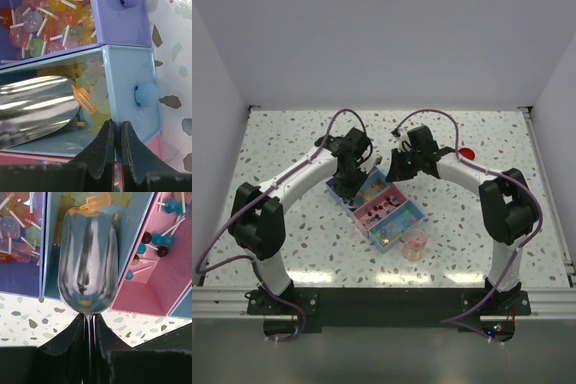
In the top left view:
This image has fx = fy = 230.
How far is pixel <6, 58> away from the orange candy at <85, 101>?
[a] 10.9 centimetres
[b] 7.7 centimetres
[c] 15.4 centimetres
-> [a]
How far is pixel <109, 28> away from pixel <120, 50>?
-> 1.6 centimetres
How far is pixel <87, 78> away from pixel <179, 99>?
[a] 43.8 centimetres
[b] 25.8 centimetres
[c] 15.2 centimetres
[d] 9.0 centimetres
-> [d]
